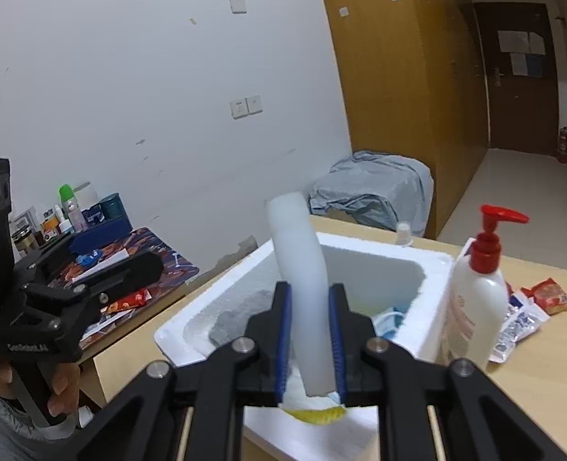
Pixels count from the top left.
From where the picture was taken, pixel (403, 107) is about 1403 millimetres away.
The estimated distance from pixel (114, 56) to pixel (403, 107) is 1478 millimetres.
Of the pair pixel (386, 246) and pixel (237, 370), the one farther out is pixel (386, 246).
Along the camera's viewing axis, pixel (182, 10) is 880 millimetres out.
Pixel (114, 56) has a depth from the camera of 774 millimetres.
